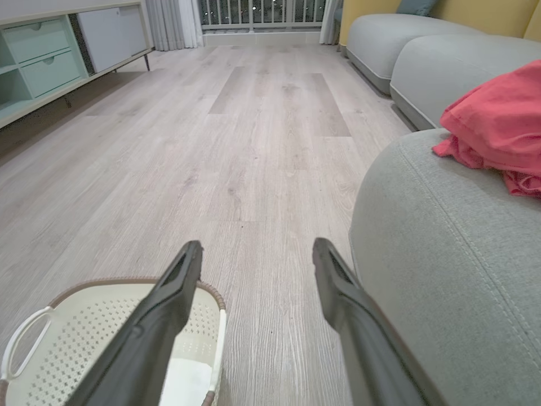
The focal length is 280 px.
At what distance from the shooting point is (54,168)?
1.14 metres

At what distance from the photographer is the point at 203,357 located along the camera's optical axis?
517 mm

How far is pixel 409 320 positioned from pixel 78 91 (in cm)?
264.6

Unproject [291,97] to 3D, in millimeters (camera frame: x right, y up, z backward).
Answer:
(138, 688, -1850)

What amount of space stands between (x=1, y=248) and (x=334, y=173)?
1100mm

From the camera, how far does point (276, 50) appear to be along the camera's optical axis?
3294 mm

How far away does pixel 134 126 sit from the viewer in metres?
1.49

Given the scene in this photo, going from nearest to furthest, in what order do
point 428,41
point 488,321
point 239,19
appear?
point 488,321 < point 428,41 < point 239,19

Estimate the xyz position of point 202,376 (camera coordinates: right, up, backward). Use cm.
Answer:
(-12.1, -31.0, -49.3)

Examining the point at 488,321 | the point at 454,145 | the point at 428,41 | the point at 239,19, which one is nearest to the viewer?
the point at 488,321

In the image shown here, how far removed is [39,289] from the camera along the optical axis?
25.76 inches

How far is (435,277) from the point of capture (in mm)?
305

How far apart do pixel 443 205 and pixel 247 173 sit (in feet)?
2.62

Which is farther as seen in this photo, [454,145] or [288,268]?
[288,268]

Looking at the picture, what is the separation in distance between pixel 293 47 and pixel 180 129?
2.56m

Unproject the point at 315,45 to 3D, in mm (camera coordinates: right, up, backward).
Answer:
(552, 1912, -3451)

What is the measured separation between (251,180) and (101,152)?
752 millimetres

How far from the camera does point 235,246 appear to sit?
2.522ft

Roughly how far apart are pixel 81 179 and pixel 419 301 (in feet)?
3.93

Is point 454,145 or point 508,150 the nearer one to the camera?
point 508,150

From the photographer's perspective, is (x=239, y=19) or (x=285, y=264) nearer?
(x=285, y=264)

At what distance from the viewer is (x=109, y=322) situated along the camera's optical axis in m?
0.51

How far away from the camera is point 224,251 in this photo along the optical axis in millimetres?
751
